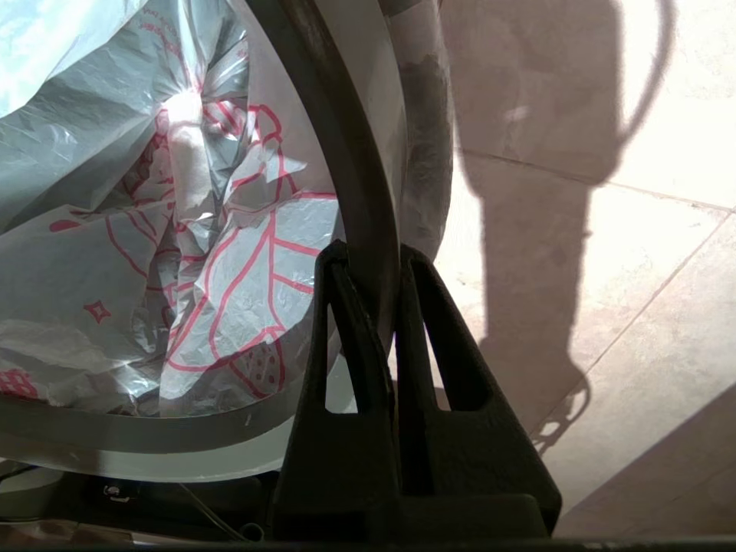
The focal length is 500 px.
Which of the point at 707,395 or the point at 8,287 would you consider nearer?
the point at 8,287

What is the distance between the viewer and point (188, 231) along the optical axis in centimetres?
24.9

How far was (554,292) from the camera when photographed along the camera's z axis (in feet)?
1.73

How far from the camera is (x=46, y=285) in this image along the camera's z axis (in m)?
0.20

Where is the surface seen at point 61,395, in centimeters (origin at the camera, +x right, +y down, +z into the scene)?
(-13.3, 5.2, 20.7)

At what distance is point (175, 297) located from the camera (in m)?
0.23

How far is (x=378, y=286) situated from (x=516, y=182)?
36.6 centimetres

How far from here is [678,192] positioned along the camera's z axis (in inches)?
17.18

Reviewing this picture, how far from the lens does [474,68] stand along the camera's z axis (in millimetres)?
373

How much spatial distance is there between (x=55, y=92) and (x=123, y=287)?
9.1 centimetres

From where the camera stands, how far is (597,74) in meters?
0.37

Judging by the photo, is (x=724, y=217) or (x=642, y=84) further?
(x=724, y=217)

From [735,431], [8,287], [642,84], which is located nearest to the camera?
[8,287]

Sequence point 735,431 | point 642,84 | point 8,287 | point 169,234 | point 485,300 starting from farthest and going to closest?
point 735,431, point 485,300, point 642,84, point 169,234, point 8,287

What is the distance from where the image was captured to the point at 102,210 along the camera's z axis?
9.08 inches

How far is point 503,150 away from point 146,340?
0.32 m

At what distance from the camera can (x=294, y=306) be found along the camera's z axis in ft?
0.59

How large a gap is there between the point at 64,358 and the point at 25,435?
0.03m

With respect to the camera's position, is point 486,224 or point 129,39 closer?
point 129,39

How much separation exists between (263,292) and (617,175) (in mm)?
359

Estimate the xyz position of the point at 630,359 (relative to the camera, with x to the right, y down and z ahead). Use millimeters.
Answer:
(307, 99, 595)

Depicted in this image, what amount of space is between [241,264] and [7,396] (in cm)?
12.0

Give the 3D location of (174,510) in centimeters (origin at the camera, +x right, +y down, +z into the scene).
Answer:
(-16.0, 19.4, 39.9)
